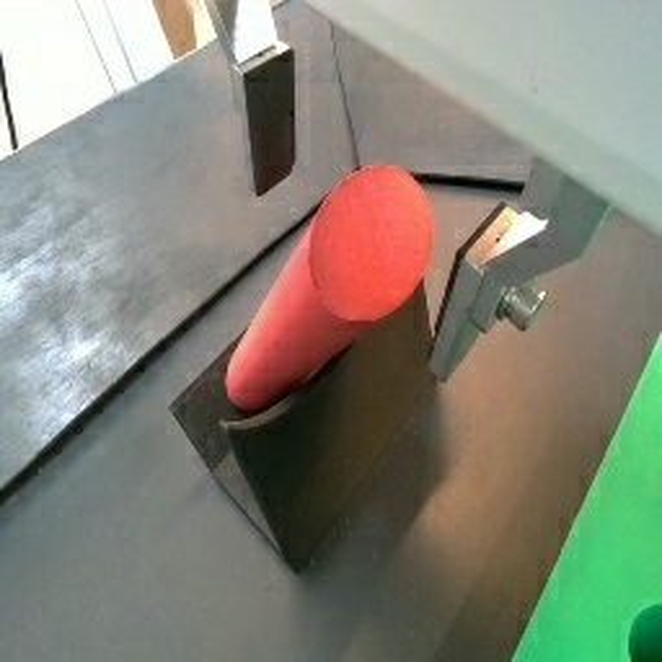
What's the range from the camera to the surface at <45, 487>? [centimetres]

roughly 29.5 centimetres

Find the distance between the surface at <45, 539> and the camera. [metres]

roughly 0.259 metres

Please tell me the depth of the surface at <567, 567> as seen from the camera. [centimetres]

roughly 10.9 centimetres

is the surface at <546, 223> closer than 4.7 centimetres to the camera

no

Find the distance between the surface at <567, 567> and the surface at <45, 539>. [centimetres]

roughly 29.3 centimetres

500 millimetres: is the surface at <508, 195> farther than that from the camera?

no

